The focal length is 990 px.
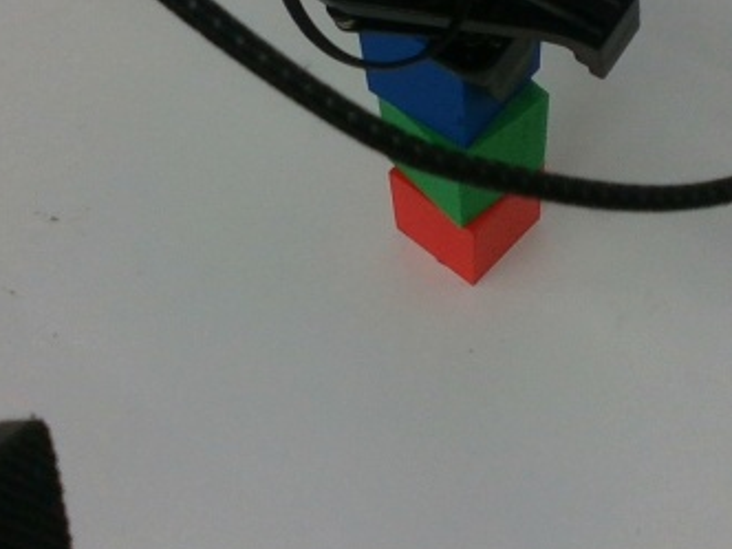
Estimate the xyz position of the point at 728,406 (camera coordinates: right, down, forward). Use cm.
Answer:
(15.6, 5.7, 42.6)

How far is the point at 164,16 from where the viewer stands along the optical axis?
55.5cm

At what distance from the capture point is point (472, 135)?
15.40 inches

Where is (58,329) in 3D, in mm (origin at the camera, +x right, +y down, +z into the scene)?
(-142, 25, 470)

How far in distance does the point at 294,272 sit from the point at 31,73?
19.4cm

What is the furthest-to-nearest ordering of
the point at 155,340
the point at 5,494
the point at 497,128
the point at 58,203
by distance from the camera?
1. the point at 58,203
2. the point at 155,340
3. the point at 497,128
4. the point at 5,494

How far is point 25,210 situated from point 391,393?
207mm

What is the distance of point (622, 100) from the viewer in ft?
1.661

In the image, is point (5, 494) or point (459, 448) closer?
point (5, 494)

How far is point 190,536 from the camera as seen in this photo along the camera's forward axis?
422mm

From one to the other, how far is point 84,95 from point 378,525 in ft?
0.908

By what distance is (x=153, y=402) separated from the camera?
0.450m

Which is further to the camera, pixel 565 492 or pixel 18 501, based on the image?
pixel 565 492

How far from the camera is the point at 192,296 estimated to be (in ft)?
1.550

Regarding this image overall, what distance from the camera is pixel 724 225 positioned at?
0.466 metres

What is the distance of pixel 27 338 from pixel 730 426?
31.7cm

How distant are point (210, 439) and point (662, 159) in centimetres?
25.5

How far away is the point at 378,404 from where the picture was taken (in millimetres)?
441

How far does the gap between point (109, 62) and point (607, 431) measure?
1.064 feet

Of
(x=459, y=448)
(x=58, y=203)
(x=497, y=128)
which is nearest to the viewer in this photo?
(x=497, y=128)

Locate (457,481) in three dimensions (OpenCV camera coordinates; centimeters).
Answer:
(3.9, 8.7, 42.2)

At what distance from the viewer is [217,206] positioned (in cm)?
49.4
